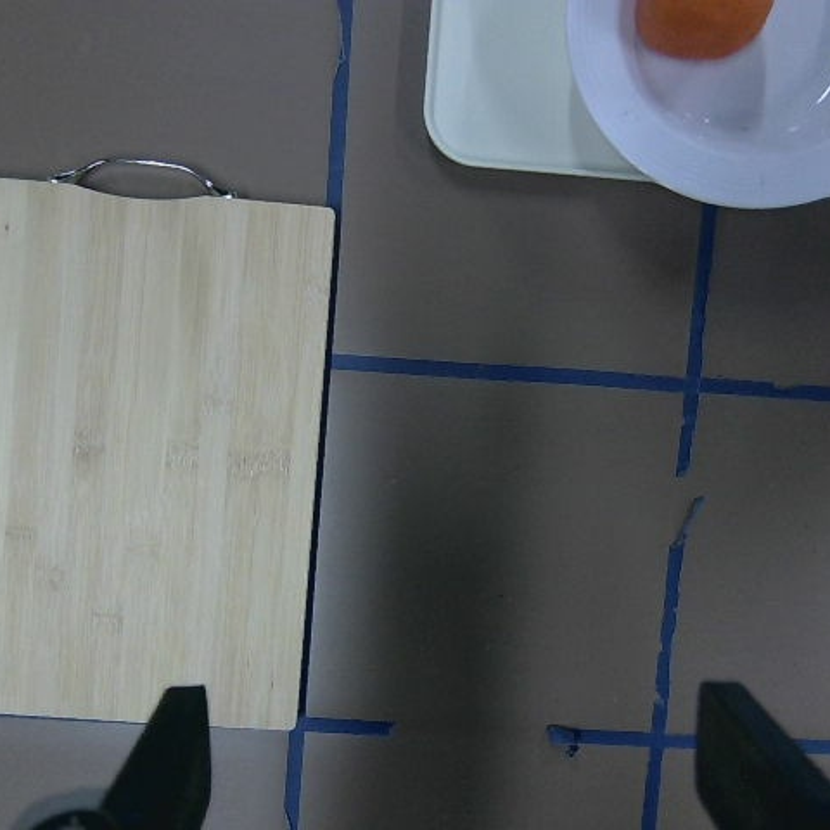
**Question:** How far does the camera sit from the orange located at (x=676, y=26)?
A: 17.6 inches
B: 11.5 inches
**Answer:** A

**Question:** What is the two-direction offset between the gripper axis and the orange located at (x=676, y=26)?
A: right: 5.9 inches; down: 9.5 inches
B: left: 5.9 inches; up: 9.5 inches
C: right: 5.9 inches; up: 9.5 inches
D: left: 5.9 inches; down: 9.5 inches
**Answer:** C

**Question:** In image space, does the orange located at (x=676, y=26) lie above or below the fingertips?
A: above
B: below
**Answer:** A

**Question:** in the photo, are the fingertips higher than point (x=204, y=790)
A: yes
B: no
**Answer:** A

